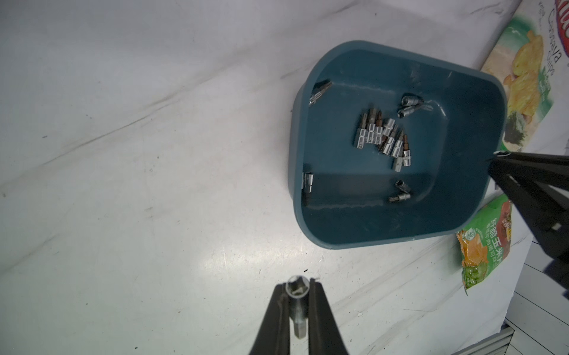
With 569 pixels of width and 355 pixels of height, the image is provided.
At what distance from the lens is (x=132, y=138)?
0.559 ft

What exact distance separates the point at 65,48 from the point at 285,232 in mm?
239

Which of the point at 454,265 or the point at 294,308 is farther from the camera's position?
the point at 454,265

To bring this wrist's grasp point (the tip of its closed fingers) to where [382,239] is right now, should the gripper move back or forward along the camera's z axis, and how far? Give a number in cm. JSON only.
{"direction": "forward", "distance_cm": 10.9}

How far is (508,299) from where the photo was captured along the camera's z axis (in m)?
0.495

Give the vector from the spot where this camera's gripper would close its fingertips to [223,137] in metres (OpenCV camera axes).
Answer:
(-0.064, -0.086, 0.097)

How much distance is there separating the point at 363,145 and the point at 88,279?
311mm

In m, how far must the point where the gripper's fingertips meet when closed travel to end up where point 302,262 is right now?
0.177

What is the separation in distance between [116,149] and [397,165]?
298mm

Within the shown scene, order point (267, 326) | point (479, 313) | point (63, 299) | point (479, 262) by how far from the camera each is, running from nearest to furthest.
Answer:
point (267, 326)
point (63, 299)
point (479, 262)
point (479, 313)

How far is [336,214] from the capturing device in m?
0.244

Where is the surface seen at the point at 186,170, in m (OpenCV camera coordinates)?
(-0.098, -0.006, 0.190)

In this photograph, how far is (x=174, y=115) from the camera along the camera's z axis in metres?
0.176

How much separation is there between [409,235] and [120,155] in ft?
0.945

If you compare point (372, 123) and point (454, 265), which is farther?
point (454, 265)

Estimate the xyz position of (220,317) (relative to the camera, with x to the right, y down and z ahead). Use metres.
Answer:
(-0.085, 0.161, 0.243)

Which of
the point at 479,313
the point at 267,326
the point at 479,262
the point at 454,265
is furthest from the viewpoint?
the point at 479,313

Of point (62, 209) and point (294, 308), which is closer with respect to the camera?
point (294, 308)

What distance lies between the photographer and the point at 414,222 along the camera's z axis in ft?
0.796

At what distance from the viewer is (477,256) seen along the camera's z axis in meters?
0.334

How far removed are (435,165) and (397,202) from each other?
7.0 centimetres

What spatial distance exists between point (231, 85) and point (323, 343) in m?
0.188

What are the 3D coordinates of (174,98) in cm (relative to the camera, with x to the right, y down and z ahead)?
(-10.0, -6.4, 17.2)

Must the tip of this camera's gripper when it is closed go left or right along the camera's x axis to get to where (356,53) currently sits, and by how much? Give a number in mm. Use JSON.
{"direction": "right", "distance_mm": 51}

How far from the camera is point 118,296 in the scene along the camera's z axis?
0.653 feet

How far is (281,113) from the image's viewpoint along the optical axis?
20.4 cm

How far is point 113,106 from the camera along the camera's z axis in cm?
16.1
